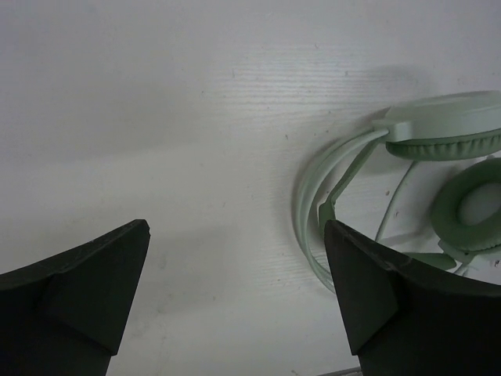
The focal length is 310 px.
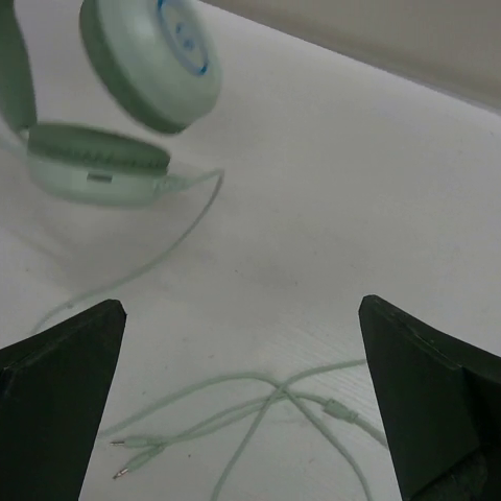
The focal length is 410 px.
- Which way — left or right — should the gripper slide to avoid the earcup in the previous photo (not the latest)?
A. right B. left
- B
